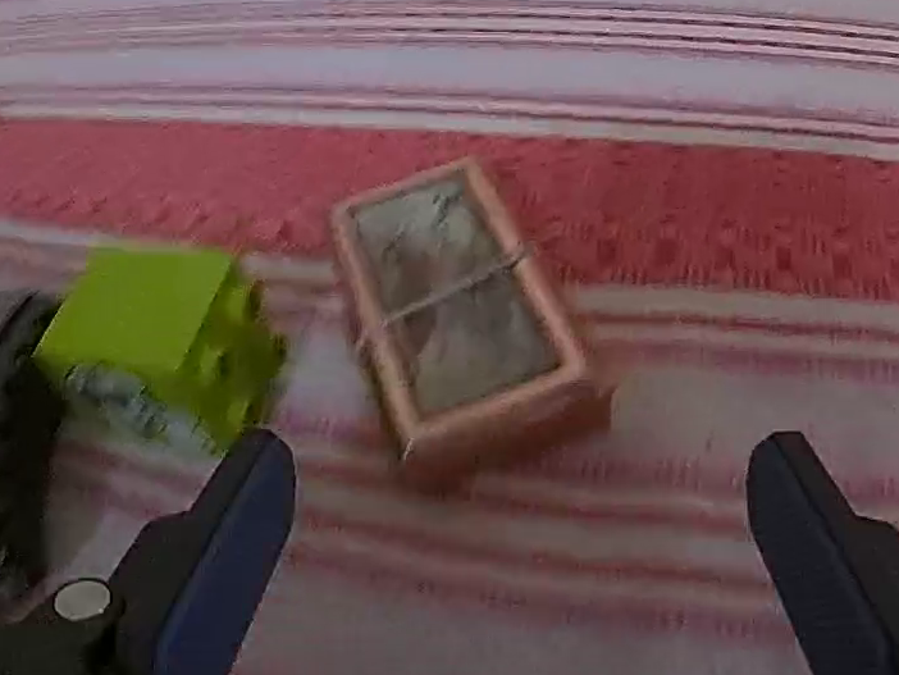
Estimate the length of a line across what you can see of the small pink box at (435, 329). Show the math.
Physical span ≈ 4.0 cm
Edges: (362, 356), (554, 286)
Span in the image = √((554 − 362)² + (356 − 286)²) = 204 px
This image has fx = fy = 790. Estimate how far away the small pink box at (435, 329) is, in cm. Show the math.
Depth = focal length × physical span / span in the image = 790 × 4.0 / 204 = 15.5 cm
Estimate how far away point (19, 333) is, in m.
0.149
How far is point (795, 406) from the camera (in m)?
0.148
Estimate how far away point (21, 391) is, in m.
0.141
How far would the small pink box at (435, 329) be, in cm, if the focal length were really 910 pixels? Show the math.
Depth = focal length × physical span / span in the image = 910 × 4.0 / 204 = 17.8 cm
